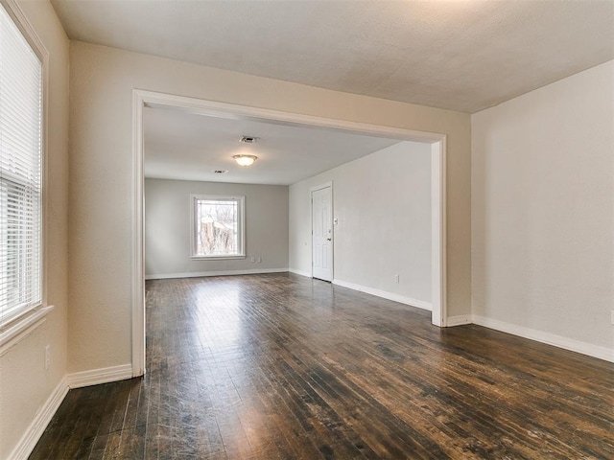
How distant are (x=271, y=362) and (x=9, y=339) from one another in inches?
71.0

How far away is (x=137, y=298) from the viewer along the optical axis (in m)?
2.60

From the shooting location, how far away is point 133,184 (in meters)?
2.59

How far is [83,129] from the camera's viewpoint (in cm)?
247

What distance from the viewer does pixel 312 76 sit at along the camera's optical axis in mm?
3053

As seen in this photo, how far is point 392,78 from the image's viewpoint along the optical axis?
311cm

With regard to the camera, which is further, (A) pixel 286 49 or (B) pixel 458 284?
(B) pixel 458 284

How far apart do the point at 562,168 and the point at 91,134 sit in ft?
13.3

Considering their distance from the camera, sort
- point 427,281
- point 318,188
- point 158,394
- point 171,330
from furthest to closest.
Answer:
1. point 318,188
2. point 427,281
3. point 171,330
4. point 158,394

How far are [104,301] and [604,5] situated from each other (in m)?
3.90

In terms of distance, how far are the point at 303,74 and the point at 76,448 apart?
9.96 feet

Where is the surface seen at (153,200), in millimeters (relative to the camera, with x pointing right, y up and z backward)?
(-3739, 715, -8289)

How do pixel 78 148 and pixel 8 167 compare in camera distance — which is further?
pixel 78 148

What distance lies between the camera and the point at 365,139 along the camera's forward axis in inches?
193

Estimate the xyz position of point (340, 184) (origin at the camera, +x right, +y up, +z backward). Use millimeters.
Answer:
(681, 937, -6977)

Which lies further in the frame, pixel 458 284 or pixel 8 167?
pixel 458 284

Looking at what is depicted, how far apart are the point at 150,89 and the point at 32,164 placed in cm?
113

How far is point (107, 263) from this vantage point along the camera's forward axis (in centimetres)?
252

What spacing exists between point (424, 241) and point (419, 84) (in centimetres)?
224

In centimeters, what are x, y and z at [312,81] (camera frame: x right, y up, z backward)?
(5, 138, -317)

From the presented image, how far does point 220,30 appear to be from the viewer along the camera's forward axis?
7.73 ft

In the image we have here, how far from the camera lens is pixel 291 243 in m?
9.51

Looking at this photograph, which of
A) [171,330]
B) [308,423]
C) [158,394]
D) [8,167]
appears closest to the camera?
[8,167]
